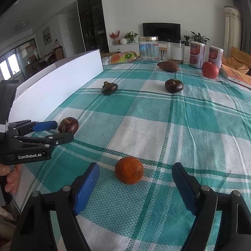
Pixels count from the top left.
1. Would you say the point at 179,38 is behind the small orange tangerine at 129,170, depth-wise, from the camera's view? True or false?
True
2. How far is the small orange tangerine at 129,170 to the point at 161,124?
10.3 cm
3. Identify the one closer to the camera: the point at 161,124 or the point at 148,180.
The point at 148,180
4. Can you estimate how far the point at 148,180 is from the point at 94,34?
355.8 cm
